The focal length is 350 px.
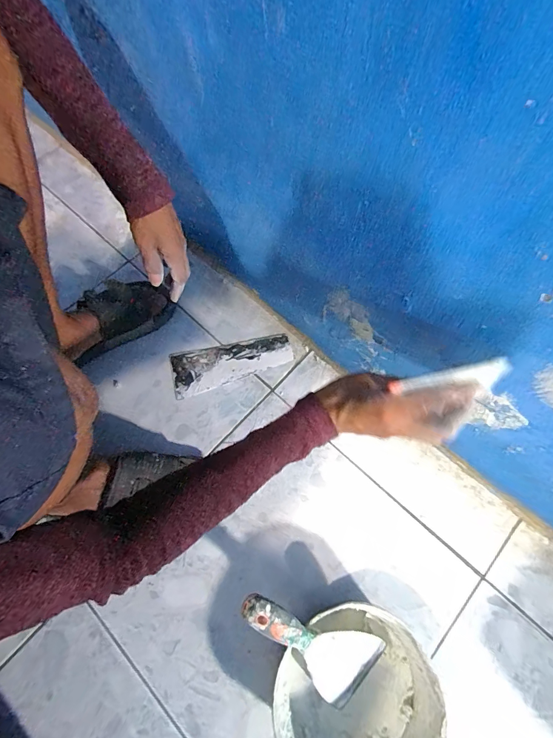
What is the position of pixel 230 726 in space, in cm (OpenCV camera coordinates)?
(-5.7, 43.9, 42.9)

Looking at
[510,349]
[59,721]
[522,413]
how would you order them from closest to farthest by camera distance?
[510,349]
[522,413]
[59,721]

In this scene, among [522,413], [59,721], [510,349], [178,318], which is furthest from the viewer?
[178,318]

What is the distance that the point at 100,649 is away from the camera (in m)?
0.462

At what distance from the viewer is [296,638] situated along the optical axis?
15.17 inches

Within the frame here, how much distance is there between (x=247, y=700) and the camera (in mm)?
439

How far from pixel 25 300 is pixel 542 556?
2.370ft

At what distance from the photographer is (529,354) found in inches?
11.30

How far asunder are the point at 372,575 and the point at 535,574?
22.2cm

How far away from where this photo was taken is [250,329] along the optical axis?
0.634 meters

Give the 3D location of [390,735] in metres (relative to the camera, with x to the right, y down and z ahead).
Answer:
(0.136, 0.438, 0.416)

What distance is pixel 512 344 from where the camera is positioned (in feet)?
0.957

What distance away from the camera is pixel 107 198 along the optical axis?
30.66 inches

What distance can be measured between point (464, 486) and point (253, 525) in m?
0.322

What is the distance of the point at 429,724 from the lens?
1.283 feet

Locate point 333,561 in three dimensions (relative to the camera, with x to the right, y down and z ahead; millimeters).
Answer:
(81, 271, 492)

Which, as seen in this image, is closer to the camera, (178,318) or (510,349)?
(510,349)

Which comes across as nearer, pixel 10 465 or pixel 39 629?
pixel 10 465

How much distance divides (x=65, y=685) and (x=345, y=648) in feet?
1.200

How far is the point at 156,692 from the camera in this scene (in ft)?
1.457

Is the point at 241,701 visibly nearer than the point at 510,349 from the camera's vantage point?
No

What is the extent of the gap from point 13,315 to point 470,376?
44.7cm

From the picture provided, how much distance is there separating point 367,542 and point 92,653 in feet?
1.299
